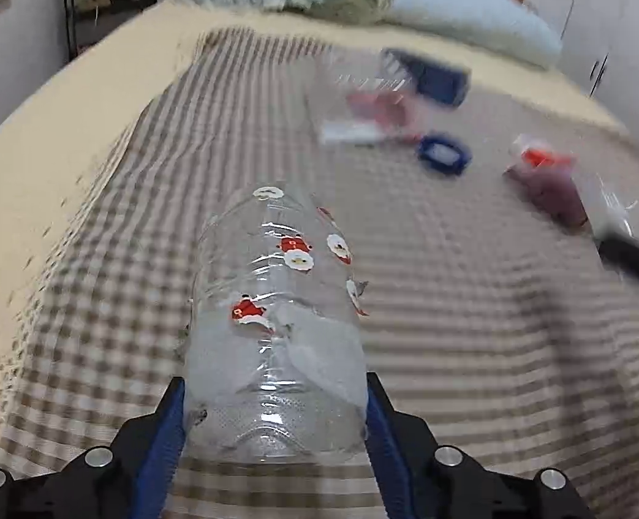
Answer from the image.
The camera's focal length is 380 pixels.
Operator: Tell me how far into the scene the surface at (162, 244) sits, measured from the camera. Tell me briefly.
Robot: Its depth is about 8.3 inches.
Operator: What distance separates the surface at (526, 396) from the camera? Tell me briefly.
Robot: Estimated at 7.4 inches.
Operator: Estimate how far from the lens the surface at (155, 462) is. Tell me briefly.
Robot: Close to 2.8 inches.
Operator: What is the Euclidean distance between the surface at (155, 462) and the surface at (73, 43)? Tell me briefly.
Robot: That's roughly 68.5 inches.
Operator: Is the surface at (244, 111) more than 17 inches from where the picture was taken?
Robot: nope
